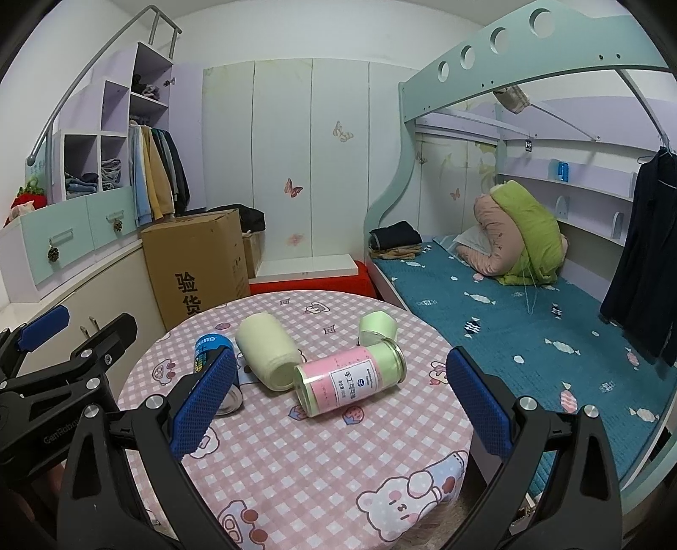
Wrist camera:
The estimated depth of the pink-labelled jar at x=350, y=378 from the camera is 28.4cm.
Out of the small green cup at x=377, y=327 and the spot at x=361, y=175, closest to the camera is the small green cup at x=377, y=327.
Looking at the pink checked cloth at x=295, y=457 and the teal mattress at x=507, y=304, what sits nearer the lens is the pink checked cloth.
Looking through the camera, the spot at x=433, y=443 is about 24.1cm away.
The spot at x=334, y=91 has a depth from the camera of 143.8cm.
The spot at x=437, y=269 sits 146.4cm from the camera.
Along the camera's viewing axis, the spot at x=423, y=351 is 40.3cm out.
